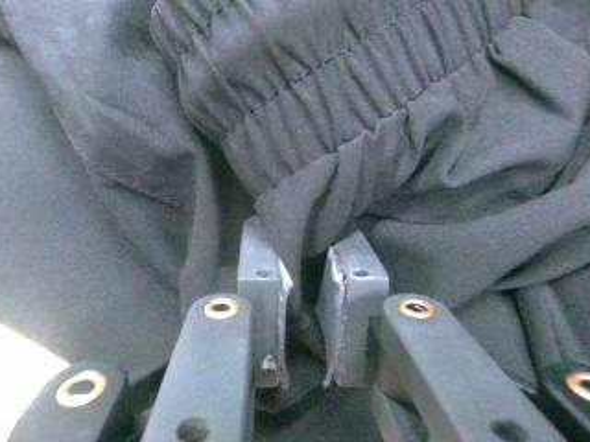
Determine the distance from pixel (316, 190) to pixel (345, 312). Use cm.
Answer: 2.8
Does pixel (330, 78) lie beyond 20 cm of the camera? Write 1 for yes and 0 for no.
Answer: 0
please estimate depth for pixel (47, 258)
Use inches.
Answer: 4.5
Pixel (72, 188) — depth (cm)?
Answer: 12.4
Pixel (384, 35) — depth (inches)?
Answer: 3.7
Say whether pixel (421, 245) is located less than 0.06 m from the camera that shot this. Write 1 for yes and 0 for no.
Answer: 0
